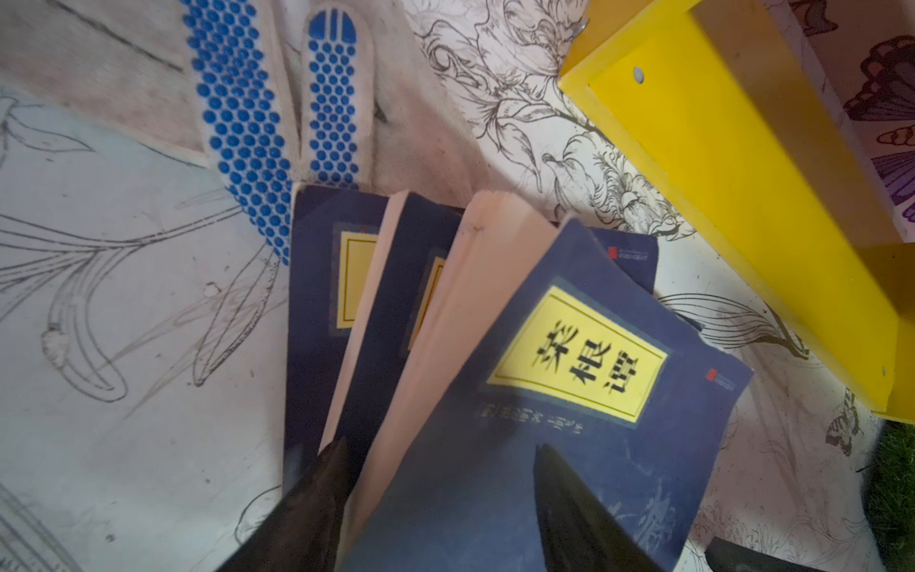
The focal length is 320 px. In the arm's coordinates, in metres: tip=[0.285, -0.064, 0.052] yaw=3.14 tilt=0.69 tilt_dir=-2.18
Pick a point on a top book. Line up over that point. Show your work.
Top book: at (594, 405)
Going straight down, the gripper lands at: (436, 465)
Gap right in the image ≈ 0.066 m
Gap up in the image ≈ 0.008 m
Image right, in the arm's axes = (cos(yaw), sin(yaw)) = (cos(3.14), sin(3.14)) = (-1.000, 0.002)
Image up, in the arm's axes = (-sin(yaw), cos(yaw)) = (-0.002, -1.000)
Move = gap right * image right + gap up * image up = 0.066 * (-1.000, 0.002) + 0.008 * (-0.002, -1.000) = (-0.066, -0.008) m
New position = tip + move = (0.285, -0.064) + (-0.066, -0.008) = (0.219, -0.072) m
Length of the move = sqrt((-0.066)^2 + (-0.008)^2) = 0.066 m
Lined up before the move (within 0.02 m)? 0.066 >= 0.02, so no
